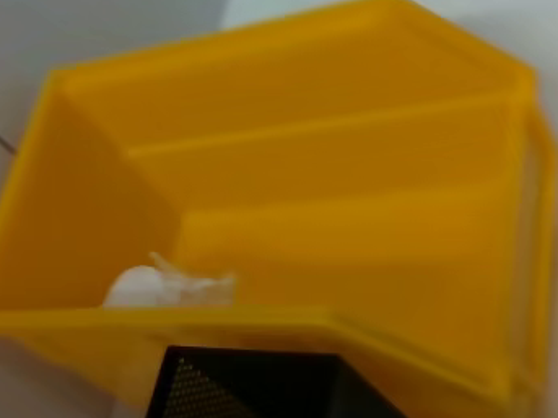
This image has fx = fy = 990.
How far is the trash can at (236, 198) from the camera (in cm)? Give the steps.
Physical span ≈ 23.1 cm
Opposite edges: (11, 176), (552, 229)
Span in the image = √((552 - 11)² + (229 - 176)²) = 544 px
Depth = focal length · physical span / span in the image = 990 · 23.1 / 544 = 42.0 cm
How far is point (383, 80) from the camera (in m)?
0.410
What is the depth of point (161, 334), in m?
0.363
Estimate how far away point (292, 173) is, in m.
0.481
